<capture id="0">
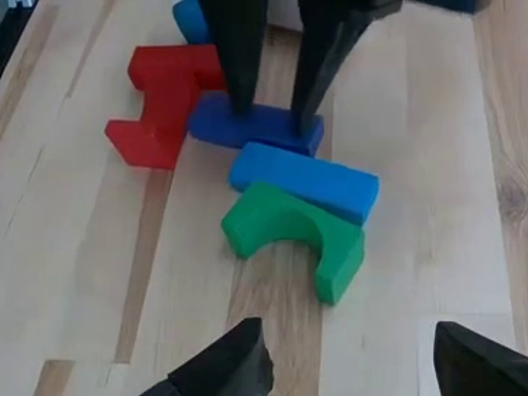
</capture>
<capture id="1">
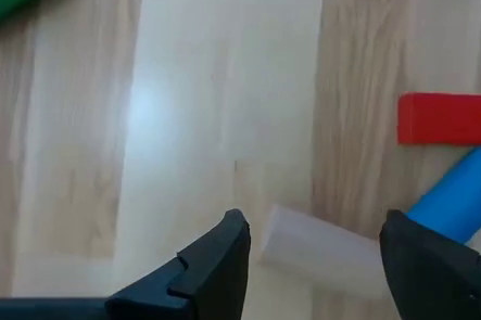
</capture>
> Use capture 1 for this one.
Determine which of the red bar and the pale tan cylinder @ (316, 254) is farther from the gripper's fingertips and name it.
the red bar
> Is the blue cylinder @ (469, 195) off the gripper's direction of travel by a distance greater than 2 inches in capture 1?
yes
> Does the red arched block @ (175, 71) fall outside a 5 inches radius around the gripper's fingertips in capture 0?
yes
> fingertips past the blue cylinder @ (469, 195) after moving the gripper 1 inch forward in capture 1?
no
